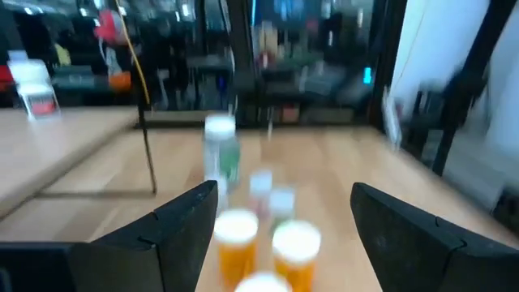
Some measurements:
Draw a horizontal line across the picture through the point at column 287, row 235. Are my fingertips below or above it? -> Above.
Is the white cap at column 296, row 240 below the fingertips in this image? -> Yes.
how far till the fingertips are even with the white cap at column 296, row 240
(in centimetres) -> 10.3 centimetres.
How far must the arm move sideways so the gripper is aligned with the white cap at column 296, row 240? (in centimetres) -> 2.2 centimetres right.
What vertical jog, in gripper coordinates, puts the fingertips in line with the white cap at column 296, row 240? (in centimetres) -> 10.7 centimetres down.
